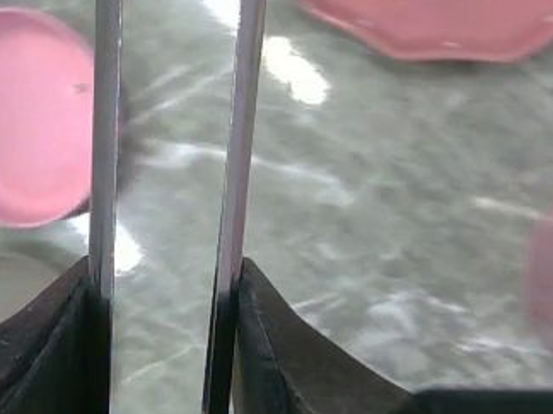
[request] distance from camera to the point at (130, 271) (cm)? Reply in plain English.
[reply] About 36.1 cm from the camera.
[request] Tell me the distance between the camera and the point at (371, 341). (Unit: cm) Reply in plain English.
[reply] Its depth is about 35.9 cm.
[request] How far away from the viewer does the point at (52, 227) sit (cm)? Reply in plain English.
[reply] The point at (52, 227) sits about 36.0 cm away.
